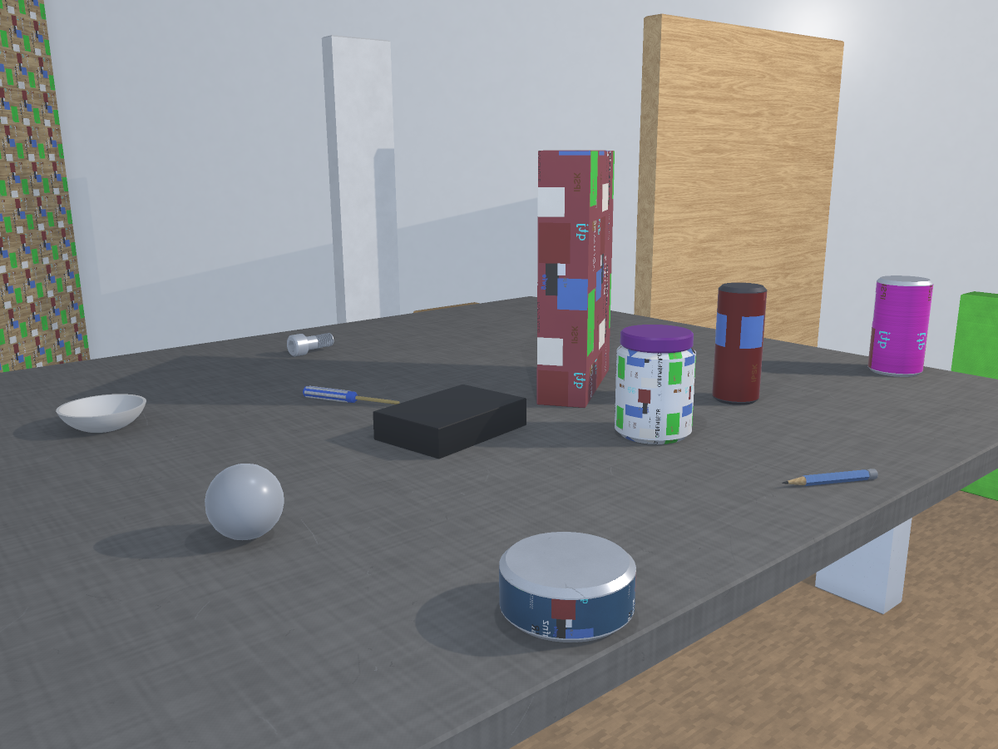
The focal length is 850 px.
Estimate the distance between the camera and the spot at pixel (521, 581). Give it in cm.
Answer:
50.5
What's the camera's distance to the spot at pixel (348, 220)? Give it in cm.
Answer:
266.6
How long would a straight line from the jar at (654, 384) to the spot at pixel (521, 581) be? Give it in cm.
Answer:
36.4
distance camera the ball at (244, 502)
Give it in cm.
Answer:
61.0
